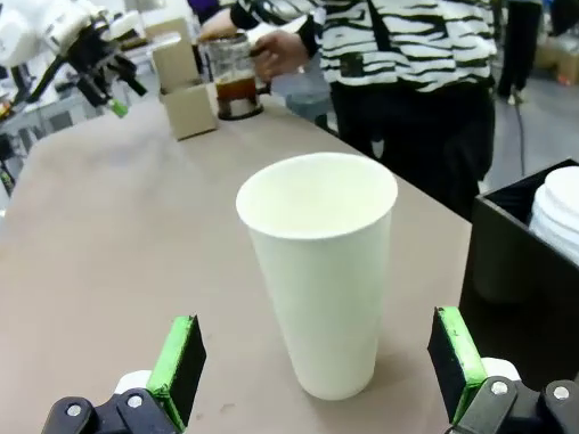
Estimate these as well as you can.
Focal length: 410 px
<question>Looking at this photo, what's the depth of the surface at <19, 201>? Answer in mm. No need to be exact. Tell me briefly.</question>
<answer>I'd say 676mm.</answer>
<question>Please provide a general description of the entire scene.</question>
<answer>A tall white cup stands on a beige table between two black gripper fingers with green edges. Behind it, a person in a black-and-white striped top holds a glass pot of brown liquid beside some cardboard boxes. A dark box holding white items is at the right, and another robotic arm is visible at the upper left.</answer>
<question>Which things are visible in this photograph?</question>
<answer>A white cup, a glass pot of brown liquid, cardboard boxes, a dark box with white items inside, a person, a table, and robotic equipment are visible.</answer>
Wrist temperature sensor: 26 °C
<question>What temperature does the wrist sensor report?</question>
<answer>The wrist sensor reports a temperature of 26 °C.</answer>
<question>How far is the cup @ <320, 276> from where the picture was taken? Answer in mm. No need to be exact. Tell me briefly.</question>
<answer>It's roughly 209mm from the lens.</answer>
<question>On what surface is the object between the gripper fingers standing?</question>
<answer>A beige tabletop.</answer>
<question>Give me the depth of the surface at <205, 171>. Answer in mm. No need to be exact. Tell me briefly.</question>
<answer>About 646mm.</answer>
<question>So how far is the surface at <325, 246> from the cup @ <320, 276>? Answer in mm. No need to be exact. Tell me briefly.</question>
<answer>Approximately 21mm.</answer>
